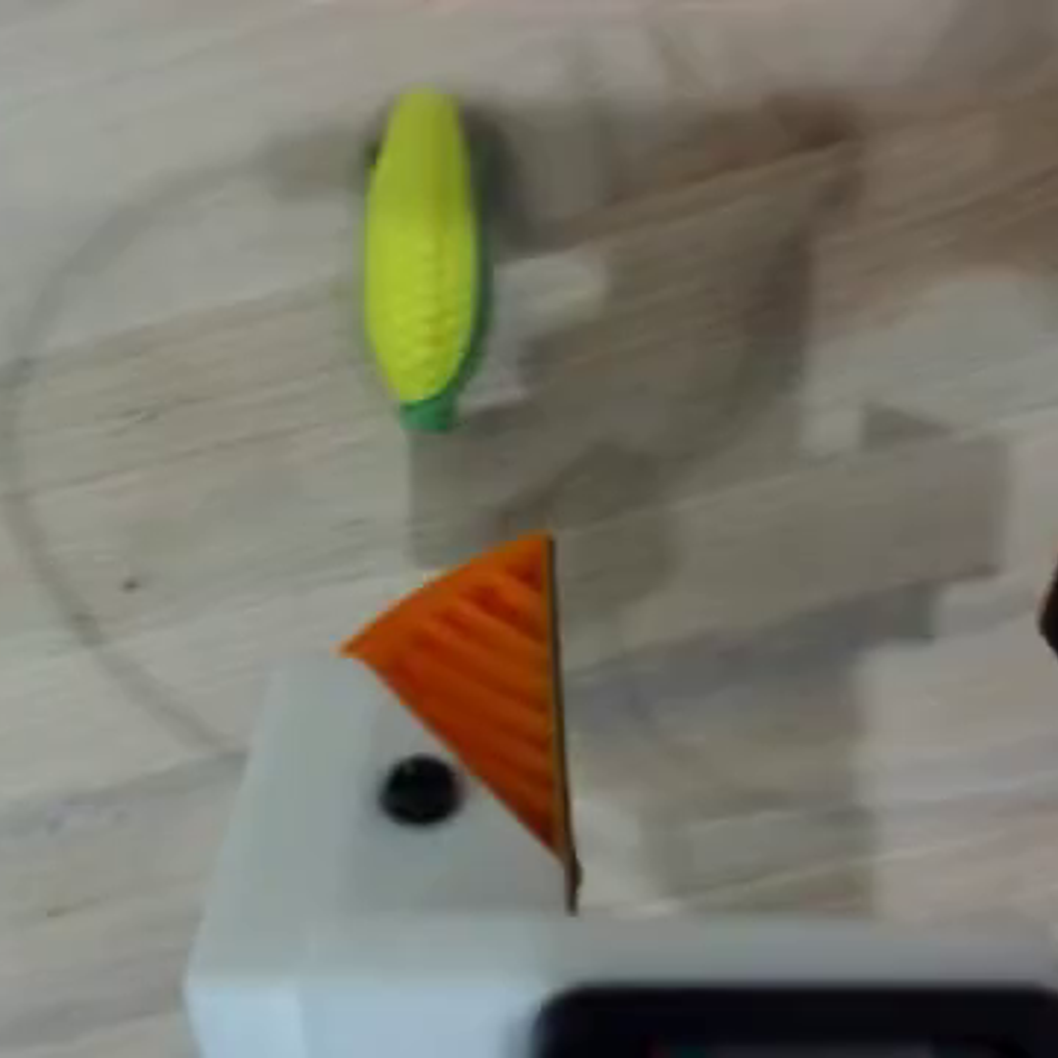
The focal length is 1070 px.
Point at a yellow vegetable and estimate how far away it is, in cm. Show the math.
Position in the image: (421, 248)
Endpoints: (429, 89), (429, 430)
Size in the image = 430 - 89 = 341 px
Real size: about 9.2 cm
Distance from the camera = focal length * real size / size in the image = 1070 * 9.2 / 341 = 28.9 cm
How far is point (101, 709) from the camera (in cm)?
35.2
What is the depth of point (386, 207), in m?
0.29
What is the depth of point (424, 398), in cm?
29.9
